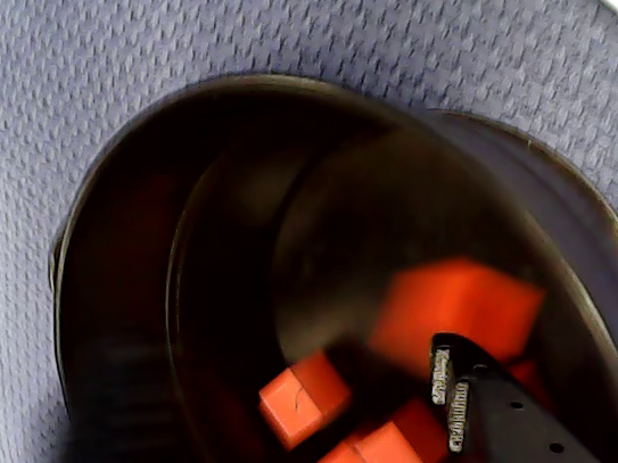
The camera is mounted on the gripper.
what is distance between the spot at pixel (307, 290) and the spot at pixel (138, 33)
(Unit: mm) No need to be exact. 114 mm
Work out how far the spot at pixel (138, 33) is from the camera's viewpoint. (Unit: mm) No need to be exact. 217 mm
From the camera's viewpoint, is the spot at pixel (307, 290) closer in than the spot at pixel (609, 64)? no
